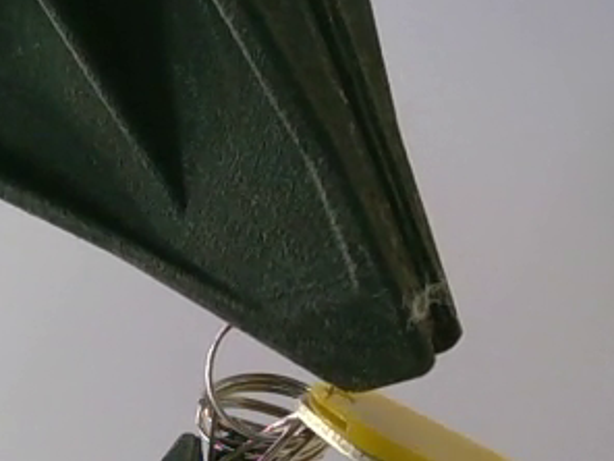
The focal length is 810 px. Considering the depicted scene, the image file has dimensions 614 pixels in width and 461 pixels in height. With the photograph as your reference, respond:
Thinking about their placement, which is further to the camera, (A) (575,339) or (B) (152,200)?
(A) (575,339)

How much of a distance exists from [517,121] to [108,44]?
2.640 ft

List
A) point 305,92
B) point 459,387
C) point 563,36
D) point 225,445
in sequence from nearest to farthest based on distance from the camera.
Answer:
1. point 305,92
2. point 225,445
3. point 459,387
4. point 563,36

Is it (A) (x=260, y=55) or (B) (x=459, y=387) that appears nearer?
(A) (x=260, y=55)

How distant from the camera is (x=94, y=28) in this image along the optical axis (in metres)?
0.099

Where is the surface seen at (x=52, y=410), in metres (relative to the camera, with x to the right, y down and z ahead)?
(-0.240, 0.168, 0.734)

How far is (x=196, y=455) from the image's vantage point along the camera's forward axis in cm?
13.1

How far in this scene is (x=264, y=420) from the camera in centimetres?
13.5

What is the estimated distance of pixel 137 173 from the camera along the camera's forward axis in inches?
4.06

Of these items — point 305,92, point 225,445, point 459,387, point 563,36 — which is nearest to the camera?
point 305,92

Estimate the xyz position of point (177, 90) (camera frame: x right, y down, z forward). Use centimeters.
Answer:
(-1.6, -1.7, 9.8)

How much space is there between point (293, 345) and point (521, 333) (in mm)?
710

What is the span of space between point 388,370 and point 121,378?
0.689 meters

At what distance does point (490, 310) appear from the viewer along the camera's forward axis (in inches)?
30.77

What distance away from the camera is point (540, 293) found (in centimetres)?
78.7

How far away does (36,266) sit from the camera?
78.9 cm

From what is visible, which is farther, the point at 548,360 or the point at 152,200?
the point at 548,360

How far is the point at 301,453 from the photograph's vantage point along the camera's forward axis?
12.3cm

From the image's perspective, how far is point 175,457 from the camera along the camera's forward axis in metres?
0.130

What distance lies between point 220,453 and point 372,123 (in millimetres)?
58

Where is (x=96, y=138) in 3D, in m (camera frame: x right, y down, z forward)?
(-0.028, -0.012, 0.106)
